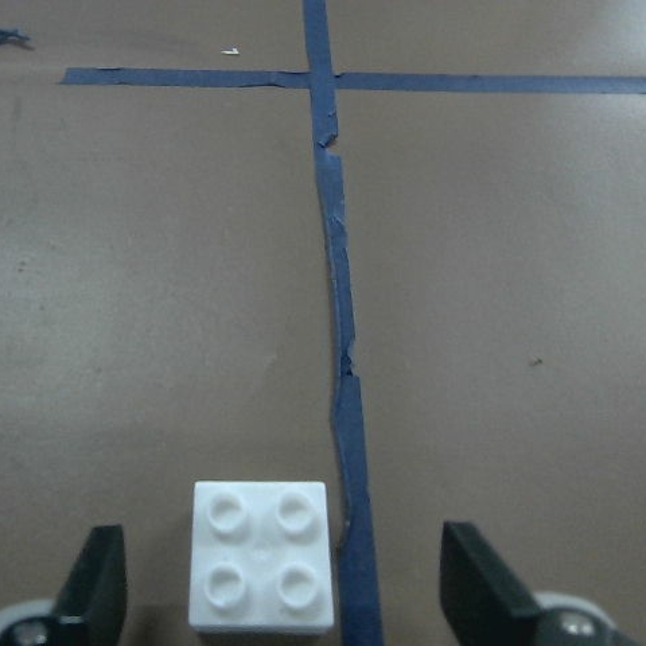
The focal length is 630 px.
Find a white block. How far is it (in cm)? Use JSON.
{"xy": [260, 572], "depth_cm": 13.8}
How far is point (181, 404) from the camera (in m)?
0.183
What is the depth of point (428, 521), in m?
0.167
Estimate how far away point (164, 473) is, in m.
0.173
